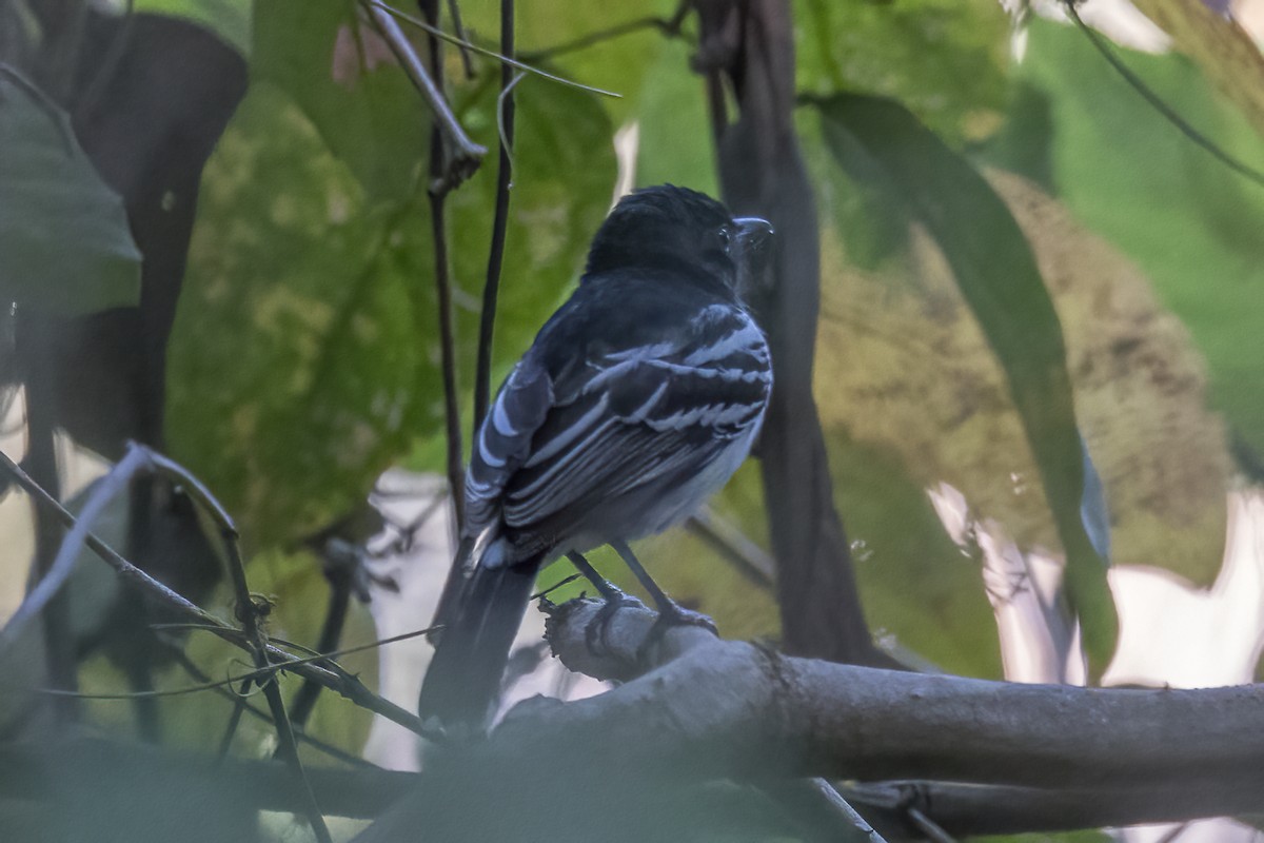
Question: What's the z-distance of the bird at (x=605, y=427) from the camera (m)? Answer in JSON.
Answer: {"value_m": 0.368}

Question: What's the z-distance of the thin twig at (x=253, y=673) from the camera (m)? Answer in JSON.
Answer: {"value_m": 0.360}

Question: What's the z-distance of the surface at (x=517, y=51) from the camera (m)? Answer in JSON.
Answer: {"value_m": 0.402}

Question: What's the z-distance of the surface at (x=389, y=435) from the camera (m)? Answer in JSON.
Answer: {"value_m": 0.390}

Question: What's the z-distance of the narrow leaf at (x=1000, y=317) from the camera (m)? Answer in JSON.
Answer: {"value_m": 0.396}

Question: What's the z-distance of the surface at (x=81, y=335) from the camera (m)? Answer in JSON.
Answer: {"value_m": 0.372}

